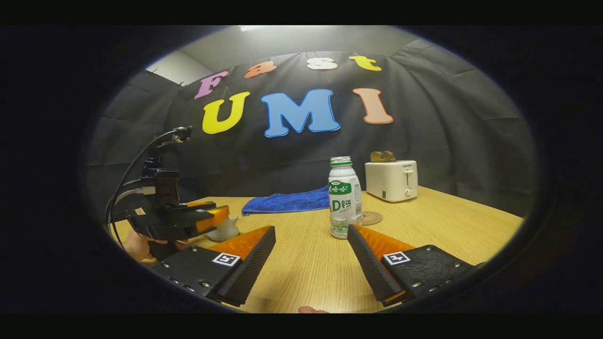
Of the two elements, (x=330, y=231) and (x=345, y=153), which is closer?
(x=330, y=231)

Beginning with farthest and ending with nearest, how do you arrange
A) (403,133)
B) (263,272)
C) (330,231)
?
(403,133)
(330,231)
(263,272)

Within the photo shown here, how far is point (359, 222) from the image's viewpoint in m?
0.252

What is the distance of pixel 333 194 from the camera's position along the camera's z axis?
0.244m

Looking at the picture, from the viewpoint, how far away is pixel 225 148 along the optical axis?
0.675 m

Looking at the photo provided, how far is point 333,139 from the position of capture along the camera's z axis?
60.7cm

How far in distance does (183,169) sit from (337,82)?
106.4cm

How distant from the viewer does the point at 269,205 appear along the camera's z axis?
472mm

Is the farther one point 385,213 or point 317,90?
point 317,90

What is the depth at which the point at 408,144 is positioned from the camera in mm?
557

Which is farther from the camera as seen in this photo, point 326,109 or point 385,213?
point 326,109

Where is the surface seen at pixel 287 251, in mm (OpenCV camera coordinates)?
(-27, 150, 234)

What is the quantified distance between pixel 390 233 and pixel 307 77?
826mm

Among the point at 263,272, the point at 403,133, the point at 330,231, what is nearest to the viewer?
the point at 263,272

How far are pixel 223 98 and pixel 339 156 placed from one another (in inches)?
31.01

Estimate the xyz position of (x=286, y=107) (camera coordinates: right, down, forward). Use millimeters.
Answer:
(-75, -402, 595)

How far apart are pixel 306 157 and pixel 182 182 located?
2.627 ft

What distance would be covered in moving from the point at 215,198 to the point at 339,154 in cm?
71.4

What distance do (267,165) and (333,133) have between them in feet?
1.149

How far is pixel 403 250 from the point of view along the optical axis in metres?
0.073

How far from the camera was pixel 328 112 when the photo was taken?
1.912 feet

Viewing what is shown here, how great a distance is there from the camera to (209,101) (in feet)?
2.017

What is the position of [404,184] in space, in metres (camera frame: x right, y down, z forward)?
(0.340, 0.013, 0.377)
